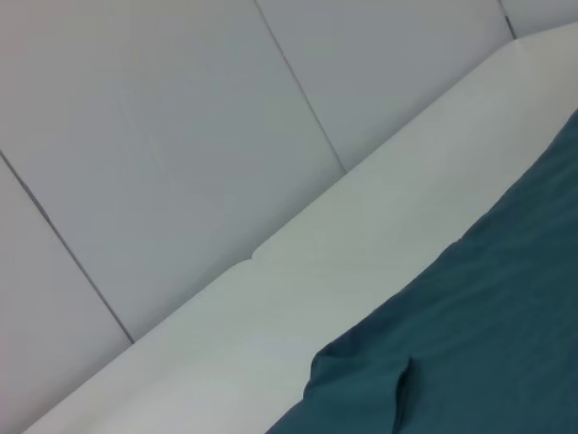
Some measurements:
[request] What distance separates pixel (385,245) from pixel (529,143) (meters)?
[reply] ~0.191 m
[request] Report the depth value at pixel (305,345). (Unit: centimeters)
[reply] ~66.2 cm
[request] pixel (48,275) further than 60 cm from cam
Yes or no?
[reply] yes
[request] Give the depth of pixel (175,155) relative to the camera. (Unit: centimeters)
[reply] ~94.5 cm
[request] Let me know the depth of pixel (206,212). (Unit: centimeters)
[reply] ~97.1 cm
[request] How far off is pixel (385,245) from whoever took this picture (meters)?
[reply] ~0.762 m
